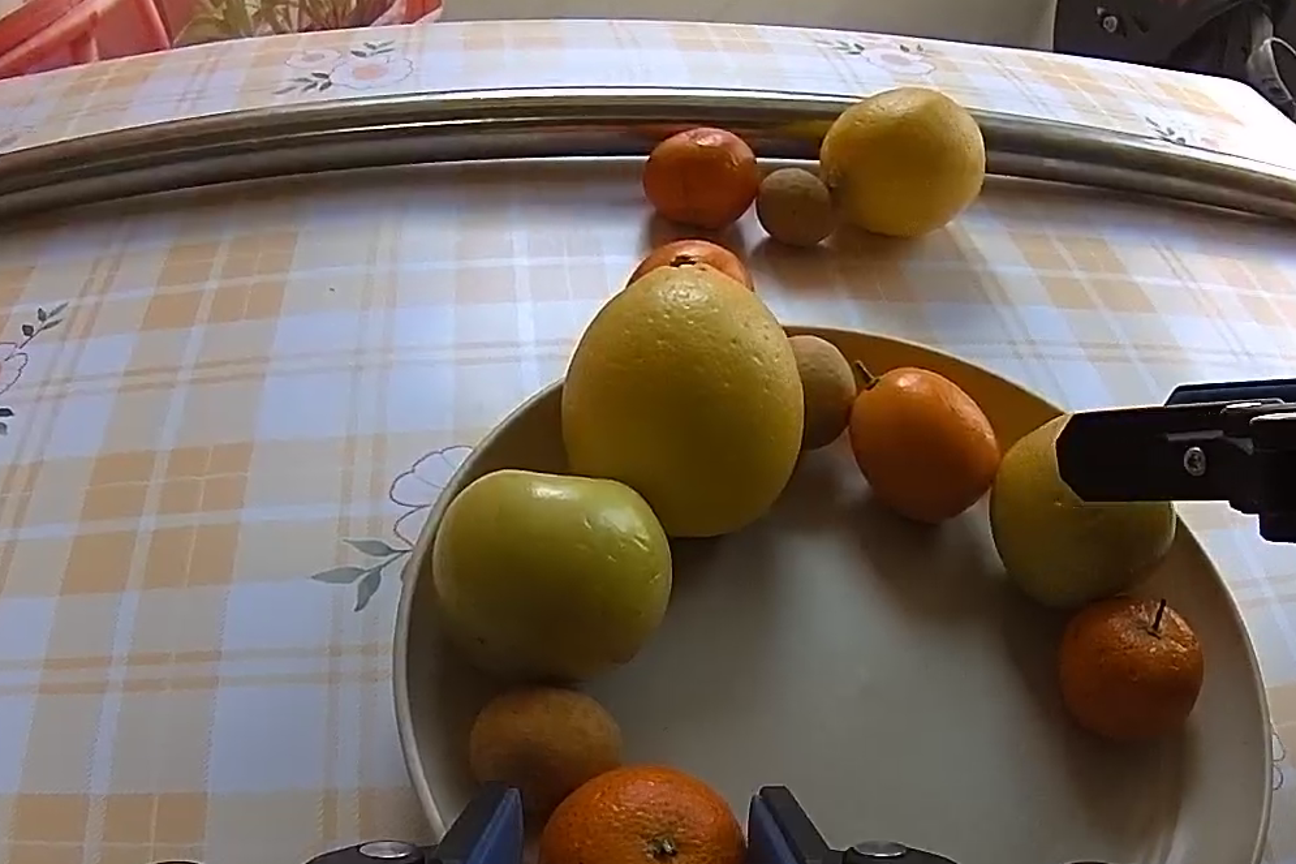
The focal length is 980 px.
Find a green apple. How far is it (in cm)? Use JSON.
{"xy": [551, 570], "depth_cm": 18.2}
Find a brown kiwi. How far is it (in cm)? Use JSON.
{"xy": [545, 746], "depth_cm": 17.9}
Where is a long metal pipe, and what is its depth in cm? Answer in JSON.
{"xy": [128, 146], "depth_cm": 31.2}
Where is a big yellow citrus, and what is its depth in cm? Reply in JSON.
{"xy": [684, 404], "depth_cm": 20.2}
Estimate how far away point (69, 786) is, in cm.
19.2
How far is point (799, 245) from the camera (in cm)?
33.0
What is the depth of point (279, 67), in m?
0.408
